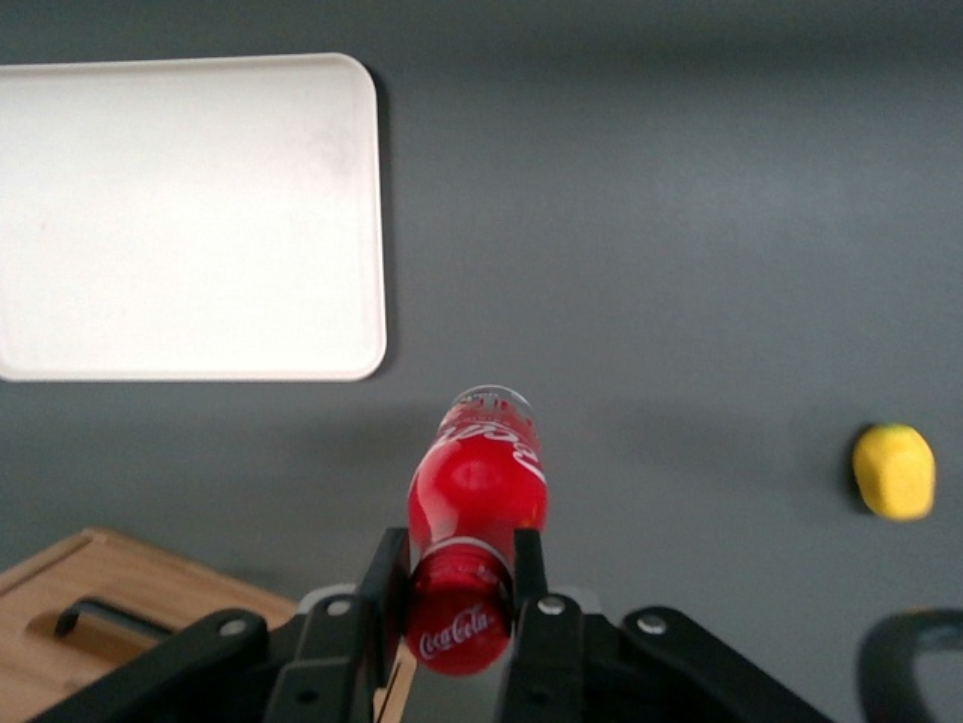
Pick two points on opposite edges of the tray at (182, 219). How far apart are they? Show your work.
True size ≈ 27.1 cm
Opposite edges: (193, 61), (195, 380)
Apparent size = √((195 − 193)² + (380 − 61)²) = 319 px
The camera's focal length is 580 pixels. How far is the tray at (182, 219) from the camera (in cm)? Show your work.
Distance = focal length × true size ÷ apparent size = 580 × 27.1 ÷ 319 = 49.3 cm
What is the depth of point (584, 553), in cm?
52.8
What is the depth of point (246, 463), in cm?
53.2
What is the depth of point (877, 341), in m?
0.483
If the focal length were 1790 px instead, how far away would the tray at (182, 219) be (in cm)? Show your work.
Distance = focal length × true size ÷ apparent size = 1790 × 27.1 ÷ 319 = 152.1 cm
